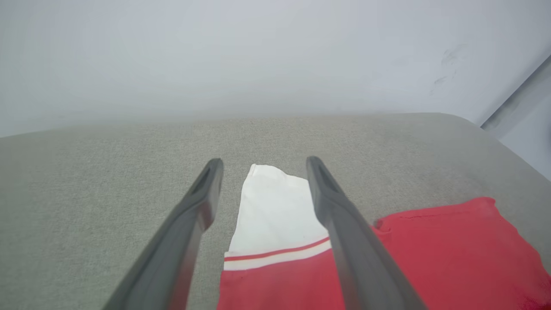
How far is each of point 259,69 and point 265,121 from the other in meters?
0.171

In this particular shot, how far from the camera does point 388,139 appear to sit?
416 millimetres

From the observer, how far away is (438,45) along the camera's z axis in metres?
0.593

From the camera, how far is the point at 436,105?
782 mm

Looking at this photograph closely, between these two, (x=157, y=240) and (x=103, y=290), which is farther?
(x=103, y=290)

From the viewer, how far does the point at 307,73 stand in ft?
1.842

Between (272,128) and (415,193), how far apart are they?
259 mm

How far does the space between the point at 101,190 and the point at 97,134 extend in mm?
135

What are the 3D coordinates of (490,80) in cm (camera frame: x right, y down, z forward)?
(82.4, -25.4, 75.5)

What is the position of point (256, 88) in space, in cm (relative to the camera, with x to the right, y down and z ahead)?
(-4.6, -15.6, 55.5)

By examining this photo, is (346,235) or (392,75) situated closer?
(346,235)

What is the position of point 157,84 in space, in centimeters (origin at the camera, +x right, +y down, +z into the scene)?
(-27.2, -14.8, 48.9)

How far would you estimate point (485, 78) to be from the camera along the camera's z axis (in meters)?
0.737

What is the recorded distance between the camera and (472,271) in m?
0.240

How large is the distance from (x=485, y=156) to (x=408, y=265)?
37.3 centimetres

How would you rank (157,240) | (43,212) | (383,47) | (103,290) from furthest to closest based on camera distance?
(383,47)
(43,212)
(103,290)
(157,240)

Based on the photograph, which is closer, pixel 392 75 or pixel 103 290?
pixel 103 290

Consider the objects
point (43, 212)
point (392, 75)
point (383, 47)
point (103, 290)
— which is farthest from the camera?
point (392, 75)

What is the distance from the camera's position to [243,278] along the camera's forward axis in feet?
0.670

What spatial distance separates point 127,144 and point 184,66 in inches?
9.19

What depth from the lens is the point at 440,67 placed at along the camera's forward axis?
0.653m

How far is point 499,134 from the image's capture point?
877 millimetres

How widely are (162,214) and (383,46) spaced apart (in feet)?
2.081
